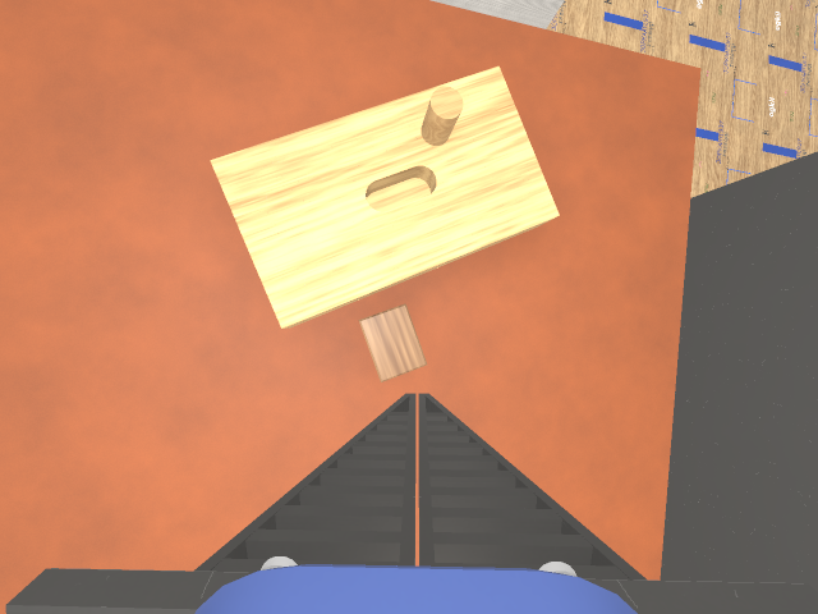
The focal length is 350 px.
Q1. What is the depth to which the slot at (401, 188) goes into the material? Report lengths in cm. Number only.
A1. 2.1

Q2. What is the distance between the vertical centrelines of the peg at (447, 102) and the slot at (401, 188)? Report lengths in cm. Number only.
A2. 4.8

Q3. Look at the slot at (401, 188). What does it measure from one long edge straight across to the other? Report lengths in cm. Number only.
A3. 2.2

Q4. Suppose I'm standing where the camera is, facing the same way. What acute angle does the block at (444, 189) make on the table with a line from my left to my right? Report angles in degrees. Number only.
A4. 23

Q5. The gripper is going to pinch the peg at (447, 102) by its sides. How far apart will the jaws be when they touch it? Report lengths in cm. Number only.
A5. 2.0

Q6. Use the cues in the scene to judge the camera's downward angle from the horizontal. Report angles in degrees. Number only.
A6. 82

